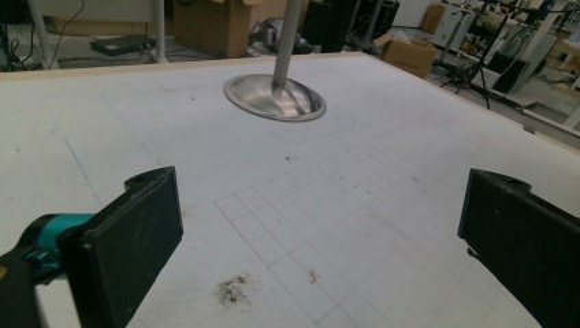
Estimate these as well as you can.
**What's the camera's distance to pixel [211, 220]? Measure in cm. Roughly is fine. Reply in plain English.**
In this image, the depth of pixel [211, 220] is roughly 23 centimetres.

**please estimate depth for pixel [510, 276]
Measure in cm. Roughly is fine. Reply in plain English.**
The camera sees pixel [510, 276] at a depth of 7 centimetres.

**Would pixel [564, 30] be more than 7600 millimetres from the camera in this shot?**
no

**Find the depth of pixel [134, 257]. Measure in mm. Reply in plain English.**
From where the picture was taken, pixel [134, 257] is about 65 millimetres away.

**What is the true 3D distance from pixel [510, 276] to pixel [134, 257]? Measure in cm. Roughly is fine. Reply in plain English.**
Going straight from pixel [510, 276] to pixel [134, 257] covers 9 centimetres.

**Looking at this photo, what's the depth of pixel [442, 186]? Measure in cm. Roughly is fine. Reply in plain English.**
The range from the camera to pixel [442, 186] is 34 centimetres.

